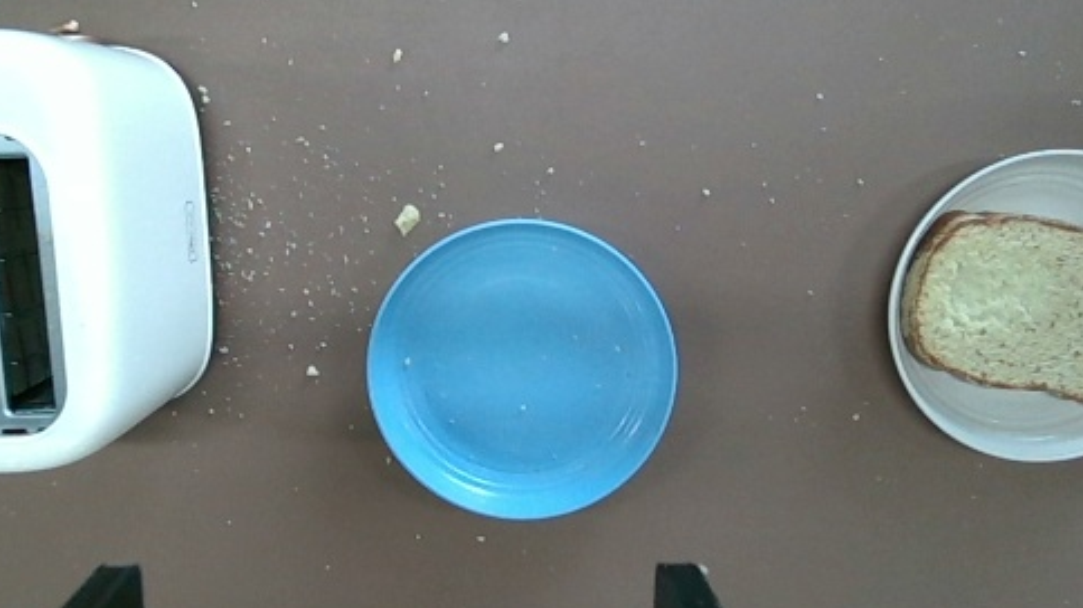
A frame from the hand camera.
Turning the camera which way, right or left, would succeed in moving the toaster toward the centre of the frame?
left
If the photo were rotated 360 degrees, which side would the toaster end up on, right or left?
left
